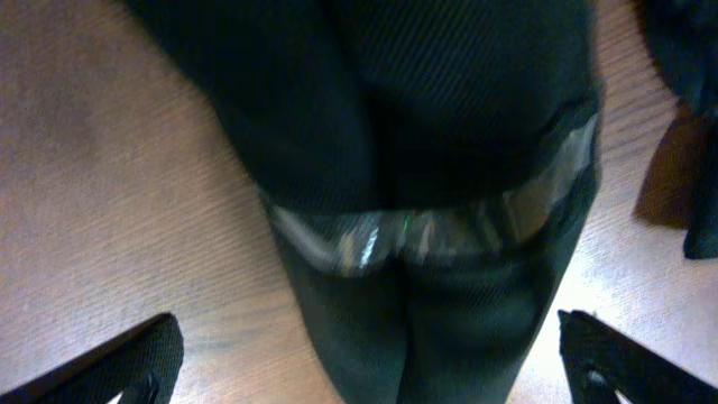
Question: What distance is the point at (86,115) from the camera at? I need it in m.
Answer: Looks like 0.134 metres.

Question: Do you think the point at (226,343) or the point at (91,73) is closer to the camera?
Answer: It looks like the point at (91,73) is nearer.

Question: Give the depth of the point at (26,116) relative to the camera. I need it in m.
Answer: Roughly 0.132 metres from the viewpoint.

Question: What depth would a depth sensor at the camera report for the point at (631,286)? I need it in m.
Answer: The point at (631,286) sits about 0.195 metres away.

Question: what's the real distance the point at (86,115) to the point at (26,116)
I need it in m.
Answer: They're about 0.021 metres apart.

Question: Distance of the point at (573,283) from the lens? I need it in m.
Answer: It's about 0.190 metres away.

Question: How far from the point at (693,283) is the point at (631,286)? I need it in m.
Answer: Estimated: 0.039 metres.

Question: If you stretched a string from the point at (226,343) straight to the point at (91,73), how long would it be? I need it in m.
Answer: approx 0.130 metres

